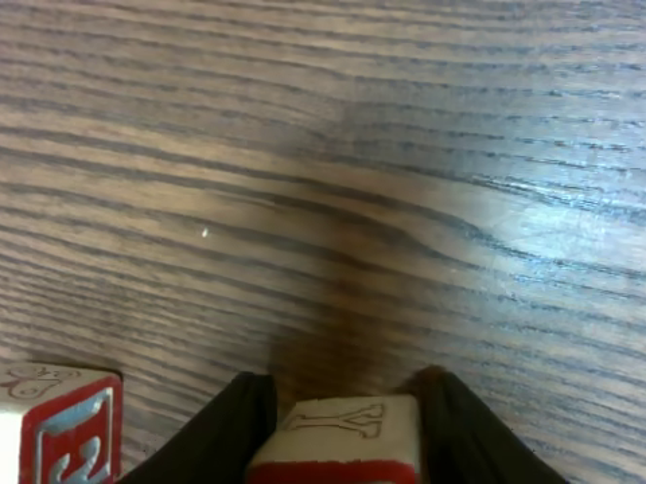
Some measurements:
Query: i need the depth for the red-and-blue-edged letter cube at (18, 430)
I need it in cm. Round it. Digits only.
Result: 9
Query: Estimate the camera's range to the point at (82, 170). I need it in cm. Round it. Digits only.
Result: 12
Query: the depth at the point at (58, 225), in cm? Round it. Digits only.
Result: 12
Query: Check: the point at (102, 202) nearer than 8 centimeters to camera? True or false?
Result: False
Query: distance from camera to the point at (537, 231), in cm? Round it. Digits only.
Result: 9
Query: The point at (365, 281) to the red-and-blue-edged letter cube at (18, 430), how far, in cm? Round it. Digits only.
Result: 8
Query: Straight-line distance, the point at (82, 170) to the point at (611, 359), in cm? Round it. Digits only.
Result: 13
Query: I want to know how far the point at (26, 82) is from the point at (102, 202). I need it in cm. Round it. Digits only.
Result: 4
